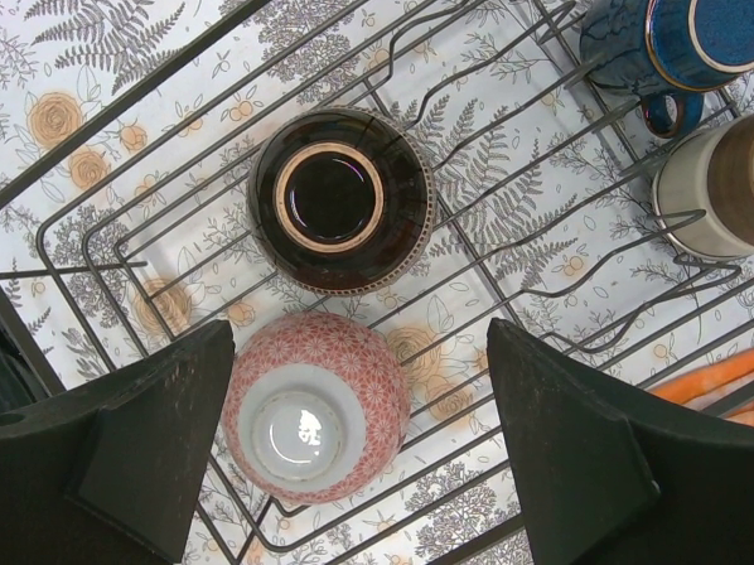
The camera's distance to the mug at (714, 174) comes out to 23.4cm.
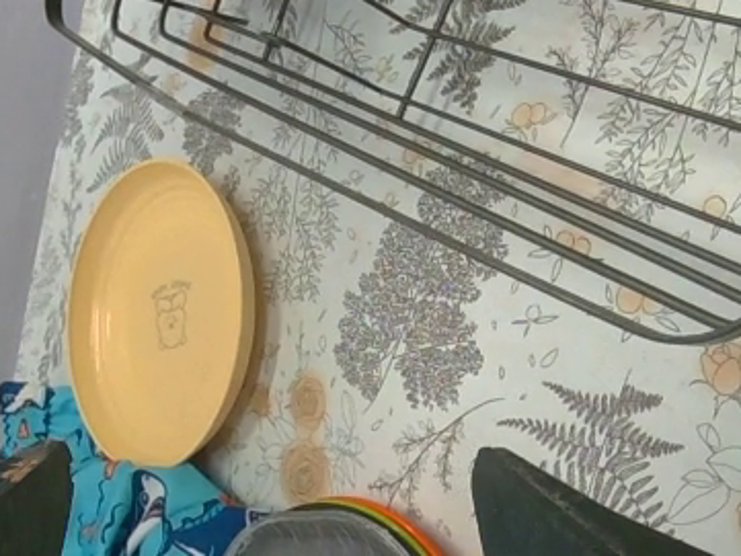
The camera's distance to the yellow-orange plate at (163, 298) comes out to 53.5cm.
